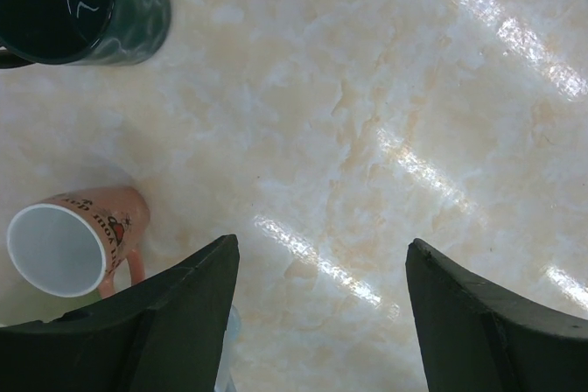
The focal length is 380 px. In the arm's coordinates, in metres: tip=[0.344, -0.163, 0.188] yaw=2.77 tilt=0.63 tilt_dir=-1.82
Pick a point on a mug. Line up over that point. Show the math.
Mug: at (48, 26)
Where the gripper would land: (337, 173)
Offset right in the image: about -0.193 m
Offset up in the image: about 0.106 m
Image right, in the arm's axes = (cos(yaw), sin(yaw)) = (cos(2.77), sin(2.77)) = (-0.932, 0.363)
Image up, in the arm's axes = (-sin(yaw), cos(yaw)) = (-0.363, -0.932)
Move = offset right * image right + offset up * image up = -0.193 * (-0.932, 0.363) + 0.106 * (-0.363, -0.932) = (0.141, -0.169) m
Goal = tip + move = (0.344, -0.163) + (0.141, -0.169) = (0.485, -0.332) m
Length of the move = sqrt(0.141^2 + (-0.169)^2) = 0.220 m
Lined up to begin with (within 0.02 m)? 0.220 >= 0.02, so no
